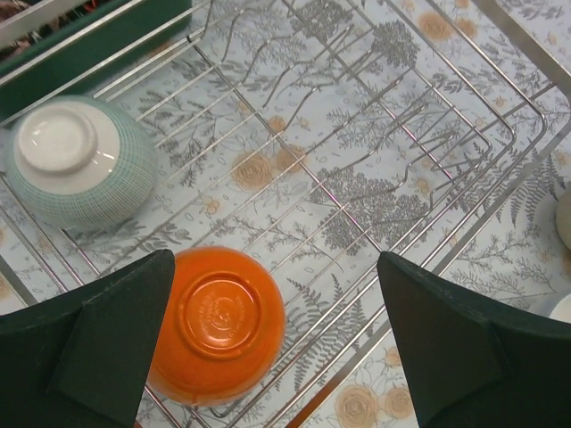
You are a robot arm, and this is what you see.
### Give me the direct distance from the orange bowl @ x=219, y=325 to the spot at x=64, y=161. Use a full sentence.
In the real scene, the orange bowl @ x=219, y=325 and the spot at x=64, y=161 are separated by 15.1 centimetres, point to point.

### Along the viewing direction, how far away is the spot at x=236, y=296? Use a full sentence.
From where the picture was taken, the spot at x=236, y=296 is about 22.9 centimetres away.

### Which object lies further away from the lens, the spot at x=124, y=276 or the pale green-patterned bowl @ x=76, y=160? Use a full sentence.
Out of the spot at x=124, y=276 and the pale green-patterned bowl @ x=76, y=160, the one further from the camera is the pale green-patterned bowl @ x=76, y=160.

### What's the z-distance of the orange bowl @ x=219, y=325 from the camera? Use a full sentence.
Along the camera's viewing axis, the orange bowl @ x=219, y=325 is 21.8 centimetres out.

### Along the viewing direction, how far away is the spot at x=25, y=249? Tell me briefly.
The spot at x=25, y=249 is at a depth of 29.7 centimetres.

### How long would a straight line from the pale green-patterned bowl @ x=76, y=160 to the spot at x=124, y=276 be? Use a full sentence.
The direct distance between the pale green-patterned bowl @ x=76, y=160 and the spot at x=124, y=276 works out to 16.4 centimetres.

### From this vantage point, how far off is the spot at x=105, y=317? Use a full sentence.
The camera sees the spot at x=105, y=317 at a depth of 9.4 centimetres.

